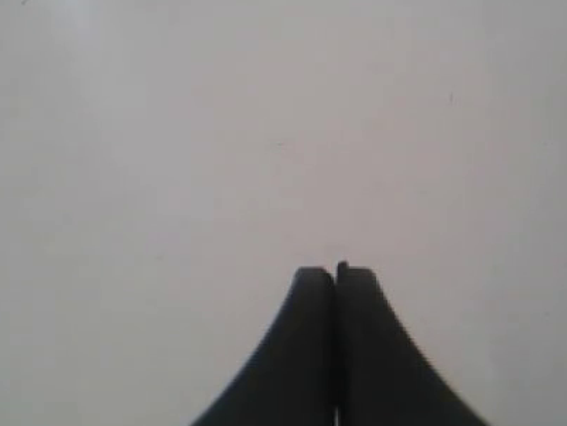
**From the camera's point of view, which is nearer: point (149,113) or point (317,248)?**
Point (317,248).

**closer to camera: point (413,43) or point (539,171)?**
Point (539,171).

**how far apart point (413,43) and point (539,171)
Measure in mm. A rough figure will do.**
110 millimeters.

